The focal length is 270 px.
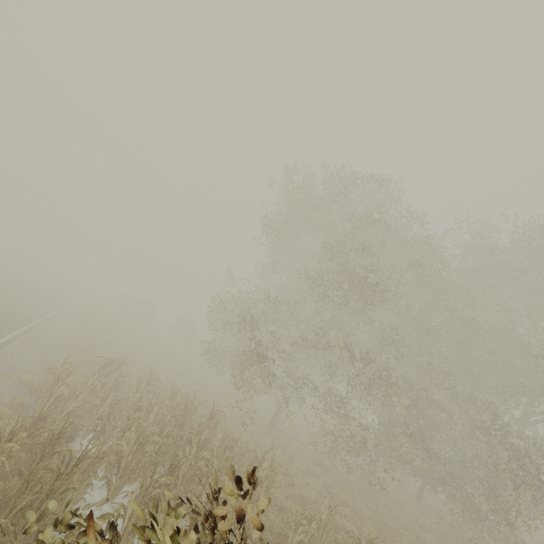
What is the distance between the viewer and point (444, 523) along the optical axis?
13477 millimetres

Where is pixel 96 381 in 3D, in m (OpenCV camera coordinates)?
(-6.62, 4.12, 10.27)

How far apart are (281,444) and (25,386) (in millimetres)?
12300

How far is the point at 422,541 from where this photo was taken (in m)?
11.2

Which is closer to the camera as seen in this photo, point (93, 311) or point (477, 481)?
point (477, 481)

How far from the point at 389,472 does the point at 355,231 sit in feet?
38.1

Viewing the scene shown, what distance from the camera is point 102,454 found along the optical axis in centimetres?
649

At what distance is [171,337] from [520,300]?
34.0 meters

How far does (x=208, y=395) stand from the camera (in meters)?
17.2

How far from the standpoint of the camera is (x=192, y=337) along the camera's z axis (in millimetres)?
33062

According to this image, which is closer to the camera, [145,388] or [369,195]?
[145,388]

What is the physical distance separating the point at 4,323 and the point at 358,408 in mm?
19252

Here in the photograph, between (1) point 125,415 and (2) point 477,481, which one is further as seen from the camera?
(2) point 477,481

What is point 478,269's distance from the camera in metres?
17.2

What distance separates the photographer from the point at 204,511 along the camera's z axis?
5836 mm

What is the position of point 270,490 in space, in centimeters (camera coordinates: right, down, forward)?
(-4, 641, 796)

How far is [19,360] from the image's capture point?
444 inches

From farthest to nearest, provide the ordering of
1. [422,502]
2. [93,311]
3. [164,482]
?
1. [93,311]
2. [422,502]
3. [164,482]

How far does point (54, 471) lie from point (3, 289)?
75.4ft

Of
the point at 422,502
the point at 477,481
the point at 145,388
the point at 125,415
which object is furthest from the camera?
the point at 422,502

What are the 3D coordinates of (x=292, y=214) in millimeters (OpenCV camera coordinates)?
(1361, -3751, 17781)

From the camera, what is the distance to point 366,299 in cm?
1205
